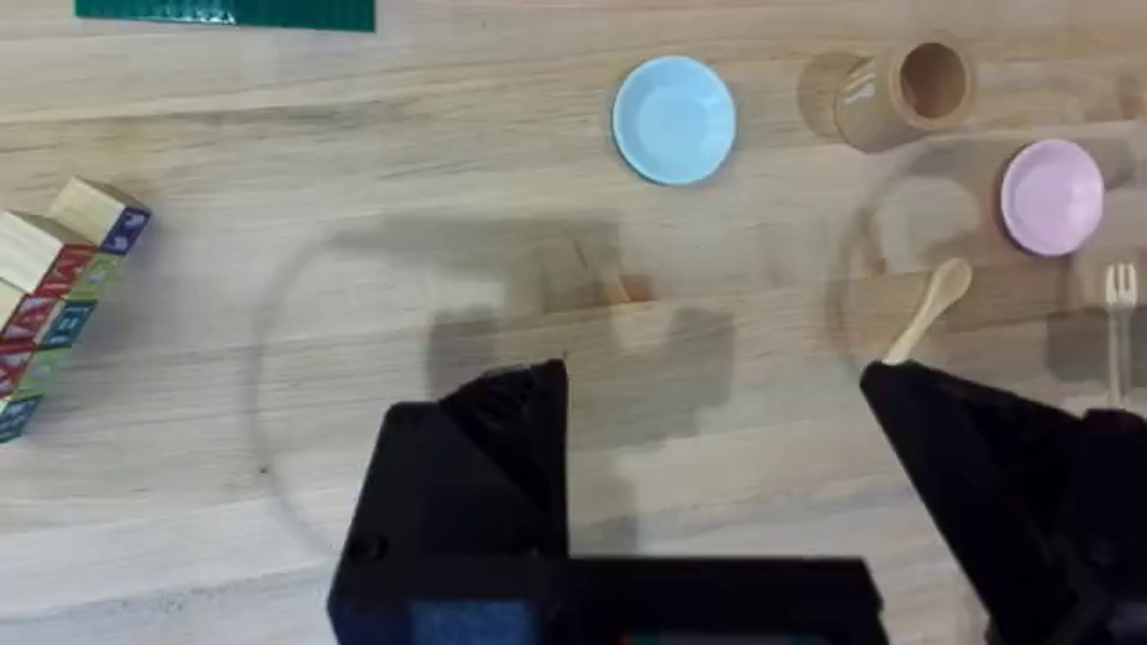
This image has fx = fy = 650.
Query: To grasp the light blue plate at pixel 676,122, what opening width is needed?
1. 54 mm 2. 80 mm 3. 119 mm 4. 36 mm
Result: 2. 80 mm
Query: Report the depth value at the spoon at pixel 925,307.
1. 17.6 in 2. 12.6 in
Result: 1. 17.6 in
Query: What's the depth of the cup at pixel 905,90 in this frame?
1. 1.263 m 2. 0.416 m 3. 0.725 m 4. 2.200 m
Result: 2. 0.416 m
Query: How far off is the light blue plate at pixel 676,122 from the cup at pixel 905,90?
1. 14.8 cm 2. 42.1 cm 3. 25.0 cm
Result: 1. 14.8 cm
